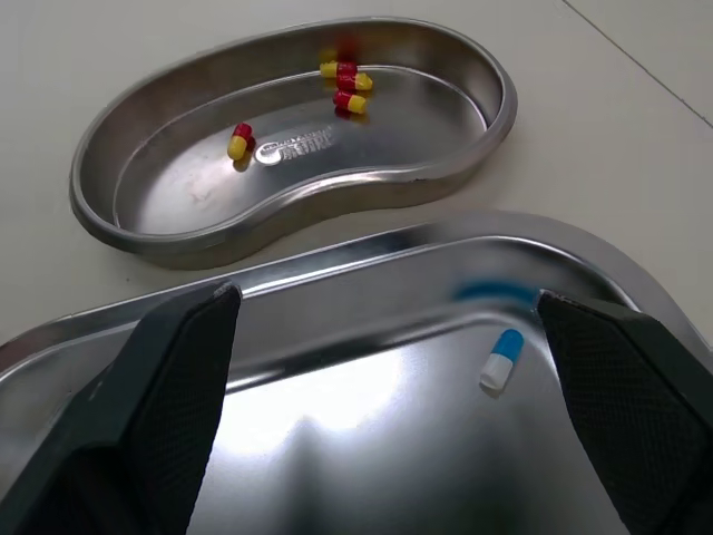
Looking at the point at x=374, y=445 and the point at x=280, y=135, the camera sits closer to the point at x=374, y=445.
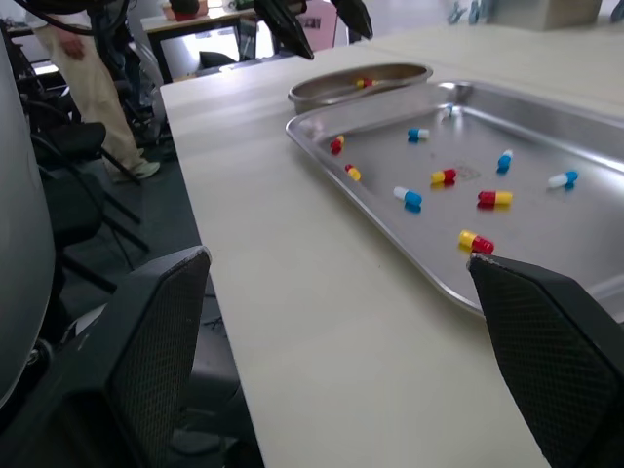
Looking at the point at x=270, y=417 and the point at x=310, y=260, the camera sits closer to the point at x=270, y=417.
